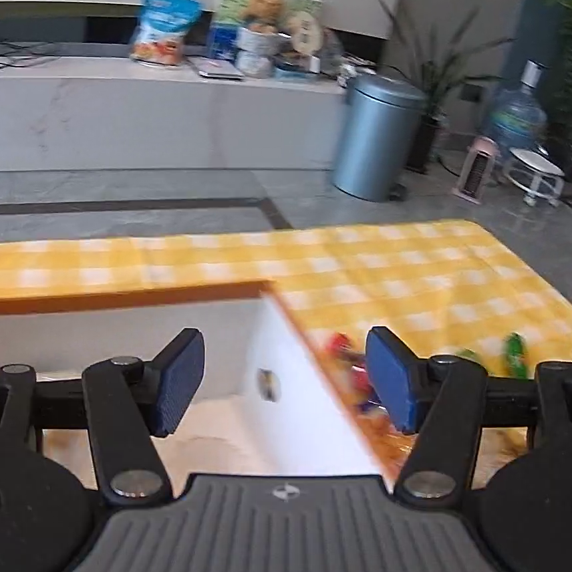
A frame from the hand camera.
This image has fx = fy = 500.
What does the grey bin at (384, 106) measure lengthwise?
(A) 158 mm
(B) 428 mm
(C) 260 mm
B
